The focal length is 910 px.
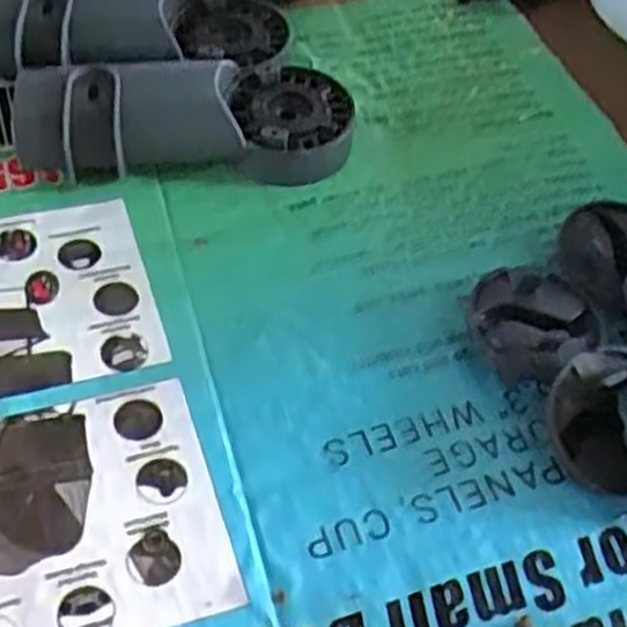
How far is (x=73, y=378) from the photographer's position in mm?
377

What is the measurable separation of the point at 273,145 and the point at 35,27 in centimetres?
15.3

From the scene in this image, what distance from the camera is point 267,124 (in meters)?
0.443

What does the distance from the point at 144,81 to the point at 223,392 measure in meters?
0.166

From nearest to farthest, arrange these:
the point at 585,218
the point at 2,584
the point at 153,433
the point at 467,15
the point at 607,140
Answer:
1. the point at 2,584
2. the point at 153,433
3. the point at 585,218
4. the point at 607,140
5. the point at 467,15

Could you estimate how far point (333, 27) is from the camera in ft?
1.786

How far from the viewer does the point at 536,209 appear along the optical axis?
44.8 centimetres

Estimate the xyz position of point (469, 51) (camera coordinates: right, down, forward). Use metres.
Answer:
(0.090, -0.152, 0.528)

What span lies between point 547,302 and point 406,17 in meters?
0.231

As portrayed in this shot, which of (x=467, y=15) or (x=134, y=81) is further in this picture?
(x=467, y=15)

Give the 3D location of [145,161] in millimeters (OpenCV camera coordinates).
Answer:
(-84, -76, 449)

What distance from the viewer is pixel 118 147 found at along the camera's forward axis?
44.3 cm

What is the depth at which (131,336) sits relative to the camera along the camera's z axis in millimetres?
391

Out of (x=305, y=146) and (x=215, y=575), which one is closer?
(x=215, y=575)

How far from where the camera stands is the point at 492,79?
0.517 m

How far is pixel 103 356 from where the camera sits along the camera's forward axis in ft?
1.254

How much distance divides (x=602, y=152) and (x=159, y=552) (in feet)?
1.001

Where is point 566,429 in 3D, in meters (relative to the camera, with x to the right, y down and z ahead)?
(0.098, 0.045, 0.355)

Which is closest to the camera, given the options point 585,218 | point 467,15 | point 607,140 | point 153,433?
point 153,433

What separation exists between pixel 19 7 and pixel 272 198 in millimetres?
179

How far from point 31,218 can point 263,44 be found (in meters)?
0.153

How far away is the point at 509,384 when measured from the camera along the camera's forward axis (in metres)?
0.383
